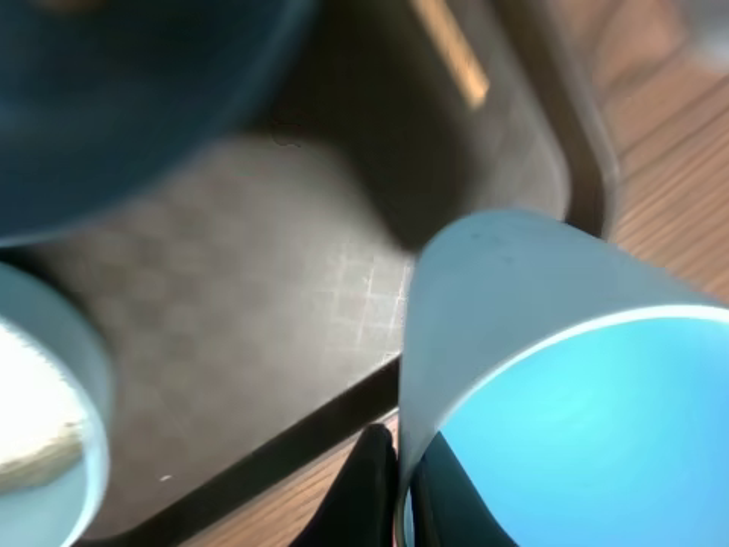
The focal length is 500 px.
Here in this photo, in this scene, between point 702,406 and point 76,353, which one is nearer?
point 702,406

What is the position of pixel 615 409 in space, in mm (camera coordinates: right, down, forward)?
(64, 35, 121)

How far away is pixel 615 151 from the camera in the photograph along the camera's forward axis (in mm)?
189

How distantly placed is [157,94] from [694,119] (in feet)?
0.651

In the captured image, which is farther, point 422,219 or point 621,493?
point 422,219

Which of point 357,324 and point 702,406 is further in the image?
point 357,324

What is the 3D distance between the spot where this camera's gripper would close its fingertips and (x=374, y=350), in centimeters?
11.3

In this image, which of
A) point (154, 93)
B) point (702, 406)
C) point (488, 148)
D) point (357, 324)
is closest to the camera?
point (702, 406)

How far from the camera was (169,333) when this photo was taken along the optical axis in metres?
0.195

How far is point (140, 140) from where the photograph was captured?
0.474 feet

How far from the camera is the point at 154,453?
21.5 centimetres

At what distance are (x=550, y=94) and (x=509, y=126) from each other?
0.061ft

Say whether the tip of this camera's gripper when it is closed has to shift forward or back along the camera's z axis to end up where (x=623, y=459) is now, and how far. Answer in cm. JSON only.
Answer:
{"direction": "forward", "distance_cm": 2.1}

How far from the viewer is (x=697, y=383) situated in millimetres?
103

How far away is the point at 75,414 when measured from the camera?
197 mm

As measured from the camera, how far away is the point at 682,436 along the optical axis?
0.350ft

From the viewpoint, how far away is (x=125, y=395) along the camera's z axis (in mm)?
203

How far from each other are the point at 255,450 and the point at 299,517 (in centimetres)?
4.6

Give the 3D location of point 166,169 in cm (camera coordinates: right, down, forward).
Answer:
(-5.0, -2.6, 12.8)

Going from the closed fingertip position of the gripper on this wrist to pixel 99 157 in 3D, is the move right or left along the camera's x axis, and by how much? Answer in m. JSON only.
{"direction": "left", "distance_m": 0.082}

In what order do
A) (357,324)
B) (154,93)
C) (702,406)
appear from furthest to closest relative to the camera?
(357,324) → (154,93) → (702,406)

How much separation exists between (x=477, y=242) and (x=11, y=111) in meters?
0.146

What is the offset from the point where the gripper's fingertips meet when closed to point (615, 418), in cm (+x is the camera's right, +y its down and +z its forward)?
(5.7, 0.3, 2.5)

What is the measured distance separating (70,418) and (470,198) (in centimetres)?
17.5

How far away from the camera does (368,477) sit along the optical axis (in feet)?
0.230

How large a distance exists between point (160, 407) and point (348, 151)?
12.9cm

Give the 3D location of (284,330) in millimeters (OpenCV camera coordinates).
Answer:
(-31, 23, 200)
